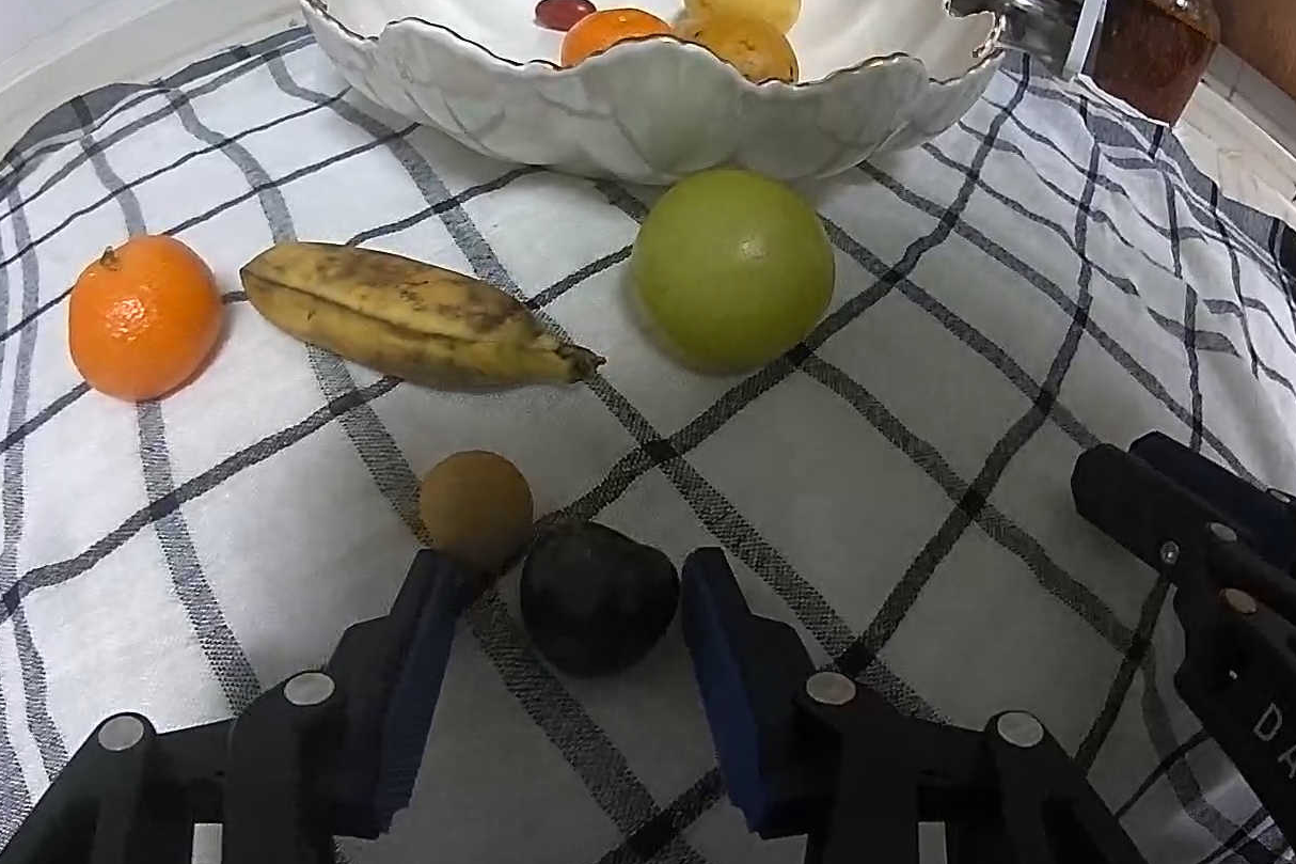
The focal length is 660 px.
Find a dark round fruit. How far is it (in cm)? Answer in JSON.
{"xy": [598, 598], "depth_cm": 10.7}
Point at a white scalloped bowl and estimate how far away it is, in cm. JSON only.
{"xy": [681, 123], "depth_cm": 15.7}
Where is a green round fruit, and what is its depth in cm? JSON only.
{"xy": [731, 270], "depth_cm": 13.6}
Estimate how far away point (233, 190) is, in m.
0.23
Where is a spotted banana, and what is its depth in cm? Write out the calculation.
Location: (414, 312)
Opposite edges: (404, 381), (435, 266)
Size in the image = √((435 - 404)² + (381 - 266)²) = 119 px
True size ≈ 2.8 cm
Depth = focal length × true size / size in the image = 660 × 2.8 / 119 = 15.5 cm
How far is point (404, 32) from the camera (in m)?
0.15
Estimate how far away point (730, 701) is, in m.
0.08
